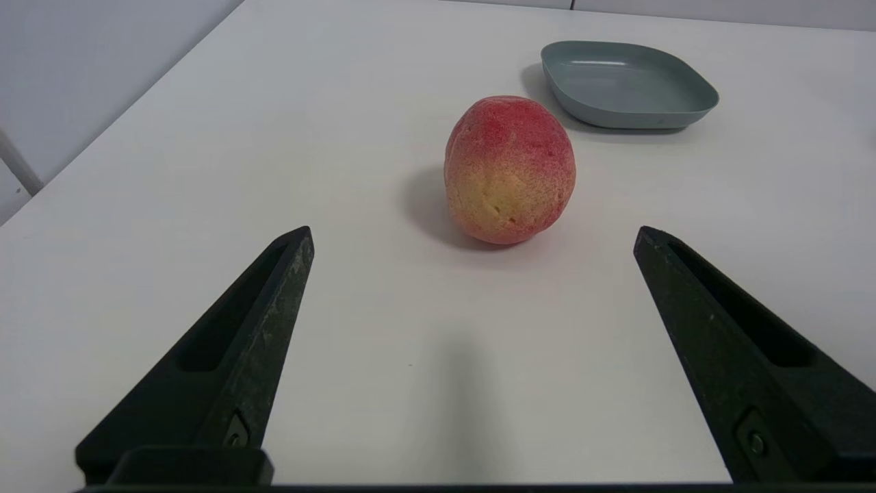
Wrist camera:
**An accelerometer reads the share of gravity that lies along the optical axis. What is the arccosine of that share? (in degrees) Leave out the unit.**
45

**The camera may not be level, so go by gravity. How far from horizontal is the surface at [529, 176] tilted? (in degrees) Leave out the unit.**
57

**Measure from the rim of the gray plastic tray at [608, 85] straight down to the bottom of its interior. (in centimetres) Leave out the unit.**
2.0

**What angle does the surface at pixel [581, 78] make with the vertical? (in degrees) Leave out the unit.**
80

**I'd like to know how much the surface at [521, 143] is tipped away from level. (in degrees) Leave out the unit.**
37

